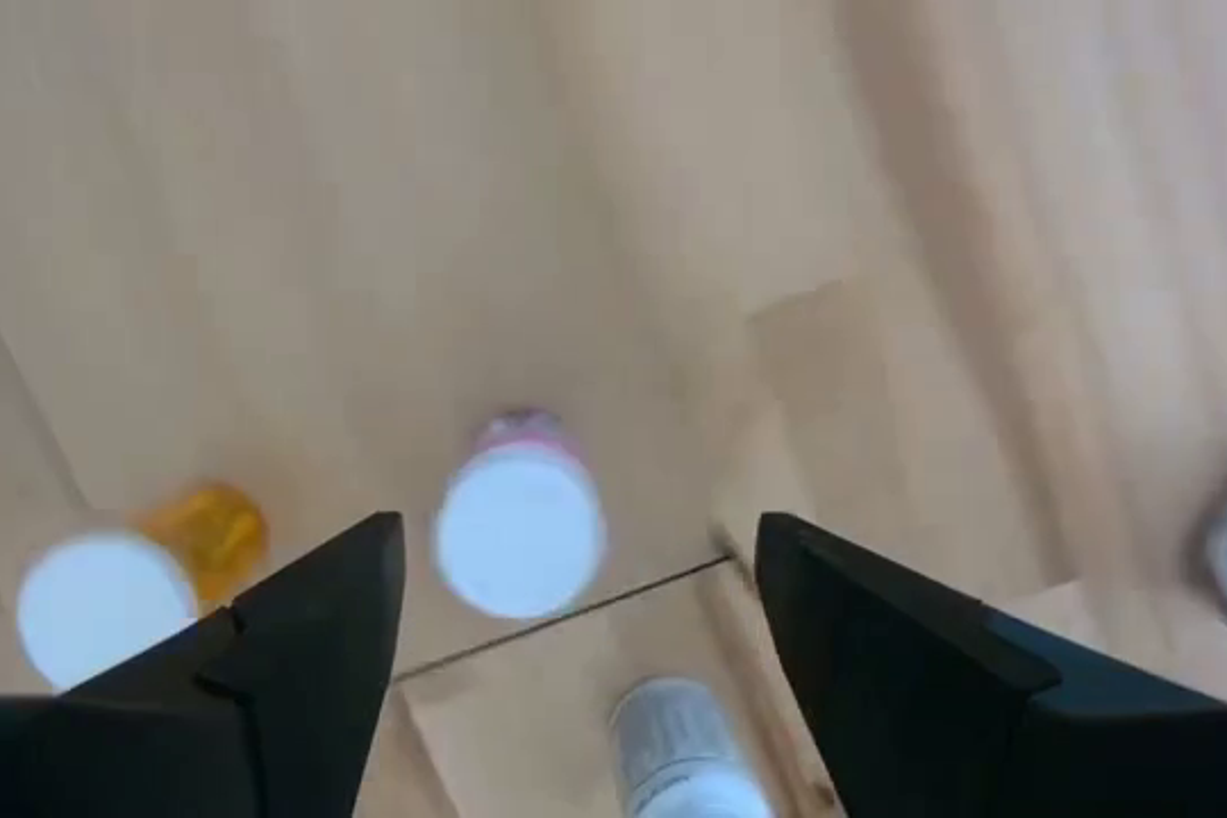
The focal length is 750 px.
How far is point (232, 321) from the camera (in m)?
0.242
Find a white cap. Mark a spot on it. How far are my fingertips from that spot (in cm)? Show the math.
Where the fingertips would meet: at (592, 539), depth ~ 10.9 cm
White cap: at (107, 598), depth ~ 18.6 cm
Ahead = object depth - fingertip depth = 18.6 - 10.9 = 7.7 cm
Right of the fingertips ~ -11.5 cm
Down from the fingertips ~ 2.8 cm
Distance = sqrt(ahead**2 + right**2 + down**2) = sqrt(7.7**2 + (-11.5)**2 + 2.8**2) = 14.1 cm
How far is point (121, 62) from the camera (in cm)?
22.8
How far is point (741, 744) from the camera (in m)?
0.316
